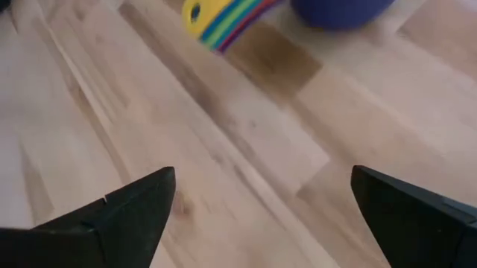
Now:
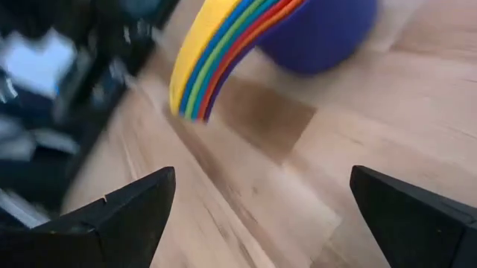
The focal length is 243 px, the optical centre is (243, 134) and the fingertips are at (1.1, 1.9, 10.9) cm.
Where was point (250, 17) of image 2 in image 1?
out of view
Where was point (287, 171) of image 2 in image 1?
[287, 114]
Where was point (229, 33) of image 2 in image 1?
out of view
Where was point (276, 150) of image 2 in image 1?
[278, 93]
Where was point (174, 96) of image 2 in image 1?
[194, 17]
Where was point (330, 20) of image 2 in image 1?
out of view
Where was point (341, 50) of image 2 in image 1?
[356, 20]
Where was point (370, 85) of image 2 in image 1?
[373, 59]
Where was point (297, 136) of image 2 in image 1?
[300, 86]
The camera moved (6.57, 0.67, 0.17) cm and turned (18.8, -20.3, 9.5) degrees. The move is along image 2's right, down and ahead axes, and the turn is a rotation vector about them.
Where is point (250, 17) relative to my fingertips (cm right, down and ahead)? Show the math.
Match in image 1: out of view, so can't triangulate
Estimated depth: about 12.1 cm
Right of the camera = (x - centre x) * depth / focal length = (250 - 243) * 12.1 / 243 = 0.3 cm
Down from the camera = (y - centre y) * depth / focal length = (17 - 134) * 12.1 / 243 = -5.8 cm
From the fingertips = (right, down, depth) - fingertips = (0.3, -5.8, 12.1) - (1.1, 1.9, 10.9) = (-0.8, -7.7, 1.2) cm
Between the fingers? no
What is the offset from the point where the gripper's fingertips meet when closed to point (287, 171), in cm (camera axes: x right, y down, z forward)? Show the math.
Match in image 1: (287, 114)
Lens distortion: small
Corrected for the turn = (287, 114) rotated by (-18.8, 20.3, -9.5) degrees = (392, 182)
Shift in x = 392 - 287 = 105 px
Pixels from centre = 392 - 243 = 149 px
Depth = (focal length * move right - pixels from centre * move ahead) / shift = (243 * 6.57 - 149 * 0.17) / 105 = (1596.51 - 25.33) / 105 = 1571.18 / 105 = 15.0 cm
Right of the camera = (x - centre x) * depth / focal length = (287 - 243) * 15.0 / 243 = 2.7 cm
Down from the camera = (y - centre y) * depth / focal length = (171 - 134) * 15.0 / 243 = 2.3 cm
From the fingertips = (right, down, depth) - fingertips = (2.7, 2.3, 15.0) - (1.1, 1.9, 10.9) = (1.6, 0.4, 4.1) cm
Between the fingers? no
